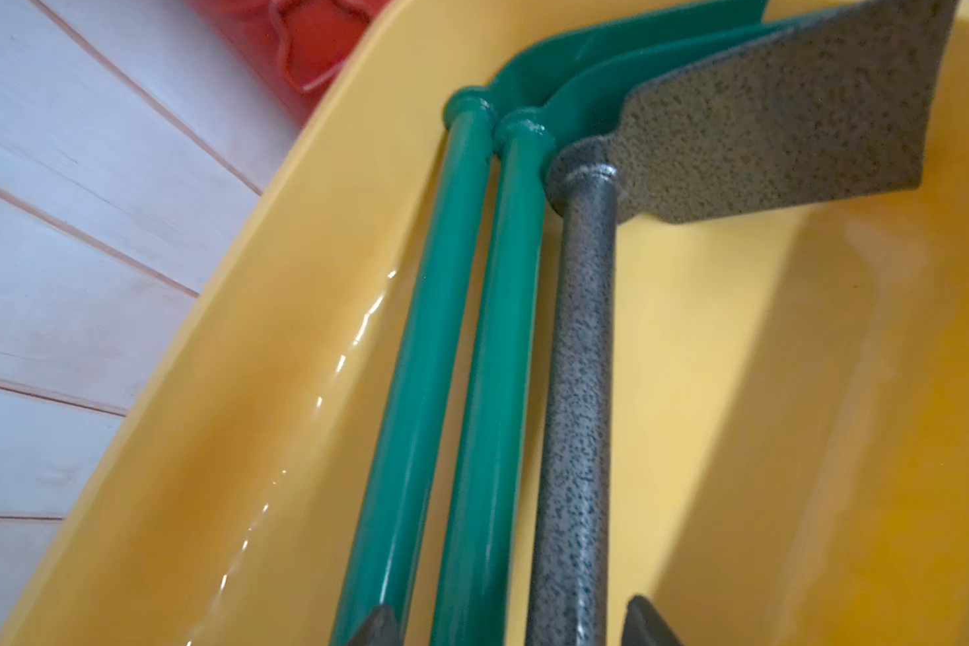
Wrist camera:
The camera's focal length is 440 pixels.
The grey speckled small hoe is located 14 centimeters from the end effector's fingertips.
